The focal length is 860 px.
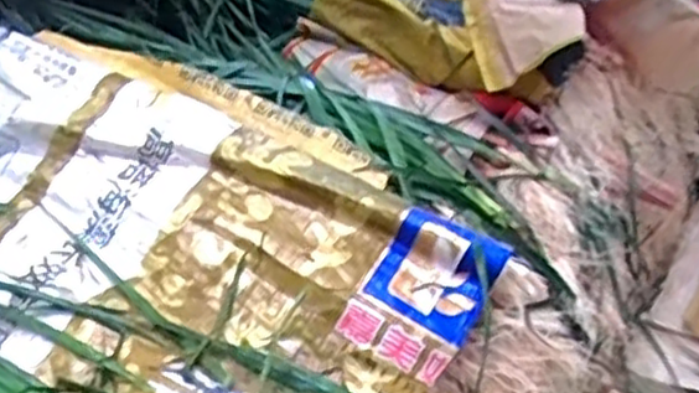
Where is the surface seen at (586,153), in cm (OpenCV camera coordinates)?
(27.1, -4.9, 100.4)

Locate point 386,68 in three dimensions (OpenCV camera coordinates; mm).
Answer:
(45, -161, 1094)

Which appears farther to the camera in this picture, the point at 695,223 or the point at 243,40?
the point at 695,223

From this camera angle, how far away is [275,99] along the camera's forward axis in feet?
2.876

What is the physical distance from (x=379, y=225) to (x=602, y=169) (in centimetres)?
35.8

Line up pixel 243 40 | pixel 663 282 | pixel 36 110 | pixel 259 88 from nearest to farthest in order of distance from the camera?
pixel 36 110
pixel 259 88
pixel 243 40
pixel 663 282

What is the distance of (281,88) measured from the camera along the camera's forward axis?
0.896 meters

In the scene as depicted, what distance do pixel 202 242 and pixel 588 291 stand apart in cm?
42.0

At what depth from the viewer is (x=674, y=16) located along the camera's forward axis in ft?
3.472

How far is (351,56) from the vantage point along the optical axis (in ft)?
3.648

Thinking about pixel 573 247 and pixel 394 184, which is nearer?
pixel 394 184

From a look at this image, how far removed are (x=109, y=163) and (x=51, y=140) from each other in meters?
0.058

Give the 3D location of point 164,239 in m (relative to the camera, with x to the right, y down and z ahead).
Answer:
(-0.165, 0.039, 0.755)

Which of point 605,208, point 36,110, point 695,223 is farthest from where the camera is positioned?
point 695,223

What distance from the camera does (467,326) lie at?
29.16 inches

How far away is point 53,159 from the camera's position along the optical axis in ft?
2.586

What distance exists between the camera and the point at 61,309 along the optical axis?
0.677 metres

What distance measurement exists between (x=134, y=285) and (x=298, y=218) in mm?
157

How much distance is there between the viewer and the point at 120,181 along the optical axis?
0.780 m

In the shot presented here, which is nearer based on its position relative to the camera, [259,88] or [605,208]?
[259,88]

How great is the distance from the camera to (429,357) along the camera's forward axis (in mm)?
717

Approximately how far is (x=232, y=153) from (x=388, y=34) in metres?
0.379

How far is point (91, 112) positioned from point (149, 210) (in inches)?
4.49
